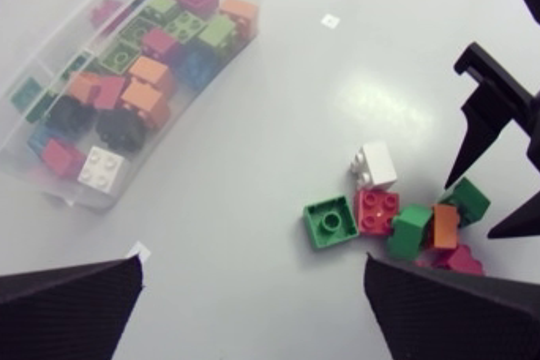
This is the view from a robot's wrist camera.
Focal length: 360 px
Input: how wide would u say the green brick at column 327, row 215 is
Measure in inches.
Output: Roughly 1.3 in
Input: Camera-to-container range? Measure in inches.
Output: Roughly 5.1 in
Input: depth of the green brick at column 327, row 215
Measure in inches.
Output: Roughly 9.7 in
